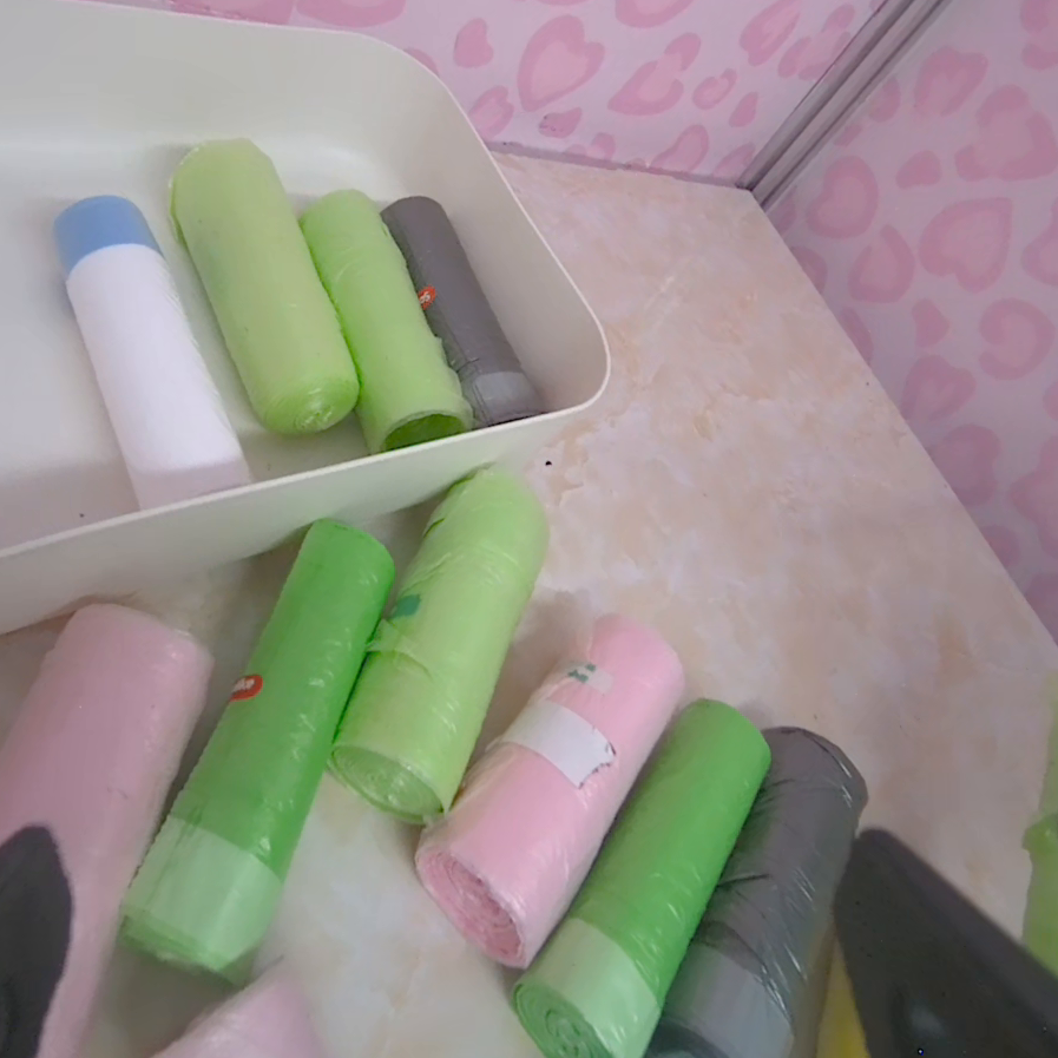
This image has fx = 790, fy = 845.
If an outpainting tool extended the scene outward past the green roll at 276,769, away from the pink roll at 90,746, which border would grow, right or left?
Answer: right
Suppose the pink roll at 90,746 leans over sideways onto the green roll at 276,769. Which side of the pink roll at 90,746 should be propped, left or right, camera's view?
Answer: right
